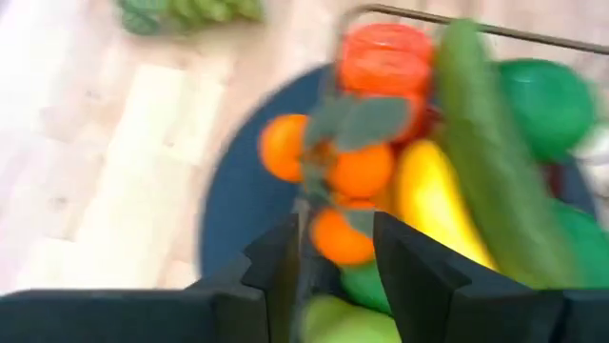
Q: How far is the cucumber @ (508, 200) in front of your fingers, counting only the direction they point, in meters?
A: Roughly 0.047 m.
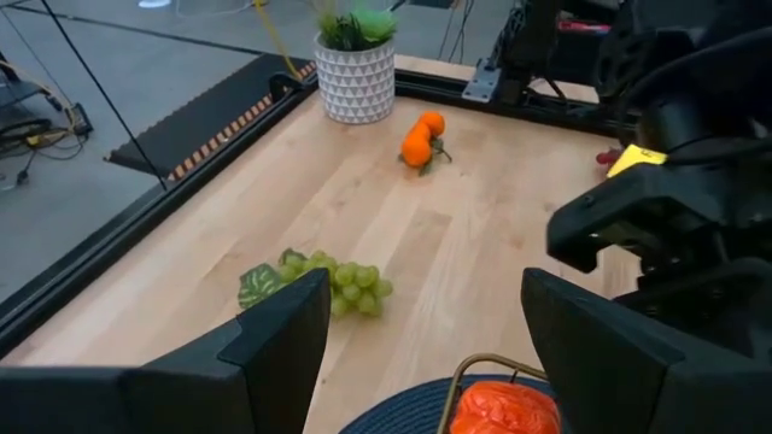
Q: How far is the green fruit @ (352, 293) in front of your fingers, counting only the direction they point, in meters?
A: Roughly 0.241 m.
